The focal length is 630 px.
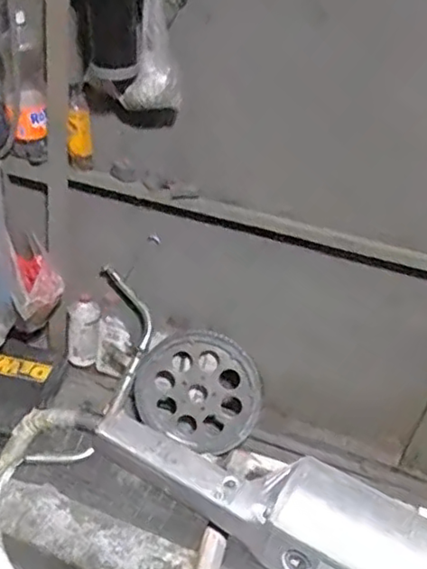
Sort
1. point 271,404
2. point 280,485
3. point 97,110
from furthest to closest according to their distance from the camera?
point 271,404
point 97,110
point 280,485

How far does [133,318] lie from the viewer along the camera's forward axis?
4.865ft

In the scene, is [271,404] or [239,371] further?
[271,404]

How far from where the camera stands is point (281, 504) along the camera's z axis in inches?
19.67

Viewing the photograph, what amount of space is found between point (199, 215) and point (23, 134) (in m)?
0.402

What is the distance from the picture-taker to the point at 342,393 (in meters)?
1.551

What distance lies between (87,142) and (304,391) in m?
0.790

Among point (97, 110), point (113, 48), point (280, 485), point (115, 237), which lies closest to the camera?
point (280, 485)

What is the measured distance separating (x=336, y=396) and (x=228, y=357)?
0.309 meters

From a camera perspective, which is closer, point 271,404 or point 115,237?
point 115,237

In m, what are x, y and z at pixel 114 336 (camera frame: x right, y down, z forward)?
(-0.239, 0.126, 1.488)

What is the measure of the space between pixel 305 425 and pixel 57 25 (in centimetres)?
107.3

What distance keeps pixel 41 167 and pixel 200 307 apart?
465mm

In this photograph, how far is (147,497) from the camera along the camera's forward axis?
4.363ft

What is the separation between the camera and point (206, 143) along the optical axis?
5.881 feet

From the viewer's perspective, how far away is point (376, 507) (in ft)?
1.653

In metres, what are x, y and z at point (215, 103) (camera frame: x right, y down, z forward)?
(0.001, -0.477, 1.698)

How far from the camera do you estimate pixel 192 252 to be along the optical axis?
138.9cm

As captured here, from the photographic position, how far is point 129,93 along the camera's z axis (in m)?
1.196

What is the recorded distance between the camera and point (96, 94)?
1.255 metres

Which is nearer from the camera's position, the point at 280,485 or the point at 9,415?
the point at 280,485

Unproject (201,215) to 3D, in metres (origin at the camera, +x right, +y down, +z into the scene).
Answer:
(-0.027, -0.143, 1.335)

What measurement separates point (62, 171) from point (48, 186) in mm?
53
